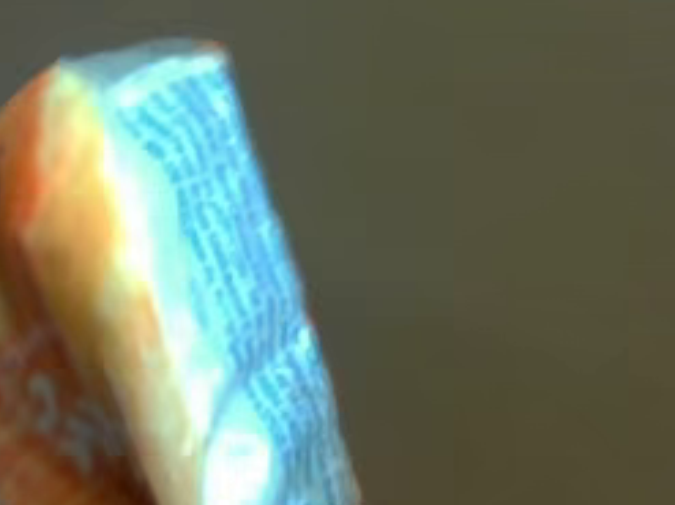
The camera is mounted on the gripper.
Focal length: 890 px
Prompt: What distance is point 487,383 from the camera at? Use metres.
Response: About 0.425 metres

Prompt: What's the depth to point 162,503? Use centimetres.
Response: About 7.8 centimetres

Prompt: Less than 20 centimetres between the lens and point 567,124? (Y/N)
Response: N

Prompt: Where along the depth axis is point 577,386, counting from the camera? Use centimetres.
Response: About 41.5 centimetres

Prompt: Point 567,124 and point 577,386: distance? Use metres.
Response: About 0.133 metres

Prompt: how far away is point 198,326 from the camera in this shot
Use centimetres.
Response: About 8.0 centimetres

